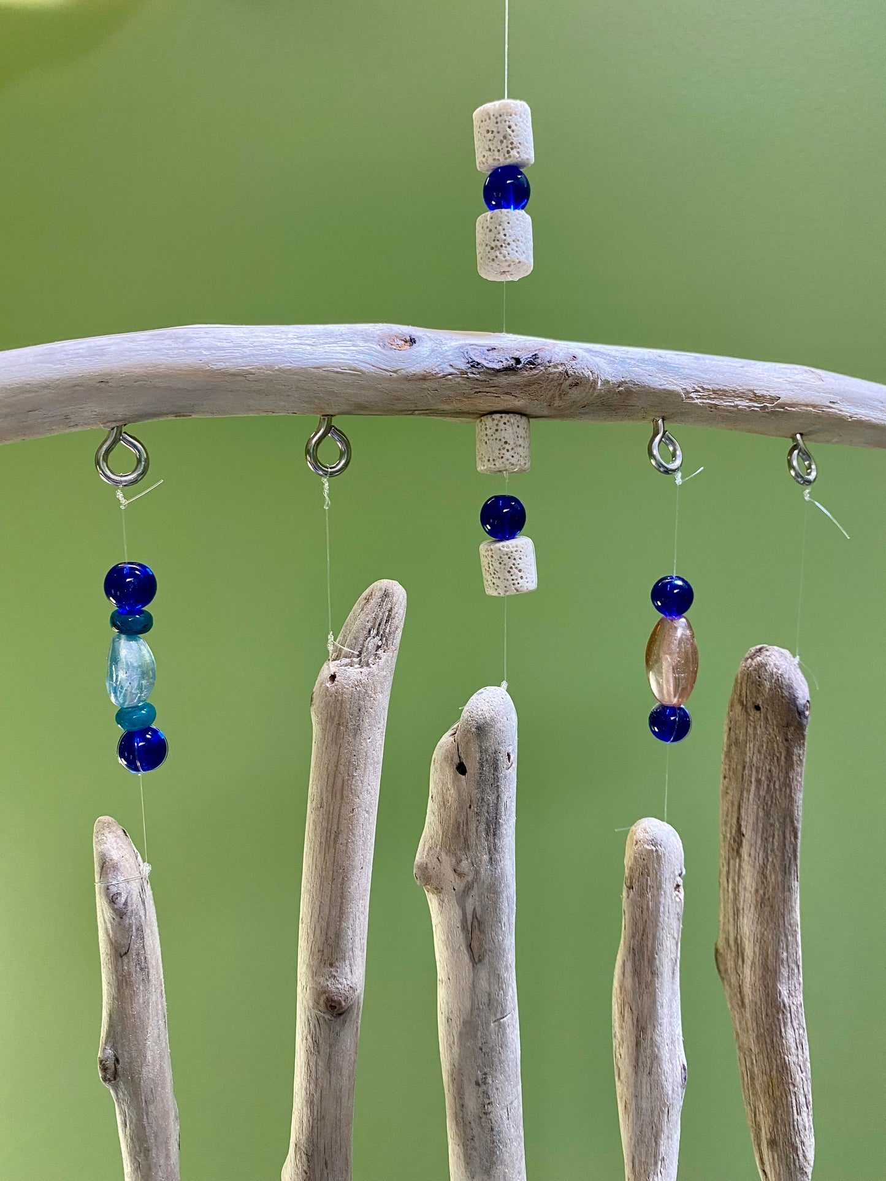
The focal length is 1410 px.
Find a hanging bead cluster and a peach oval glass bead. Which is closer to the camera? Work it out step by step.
Hanging bead cluster: pixel (133, 666), depth ≈ 28.6 cm
Peach oval glass bead: pixel (672, 660), depth ≈ 31.5 cm
Depths: 28.6 < 31.5
Closer: hanging bead cluster
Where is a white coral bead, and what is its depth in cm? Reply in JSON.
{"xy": [503, 135], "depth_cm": 28.8}
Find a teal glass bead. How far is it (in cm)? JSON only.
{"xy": [130, 670], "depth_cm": 28.6}
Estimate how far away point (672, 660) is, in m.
0.315
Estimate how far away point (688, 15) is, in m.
0.380
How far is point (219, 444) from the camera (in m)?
0.364
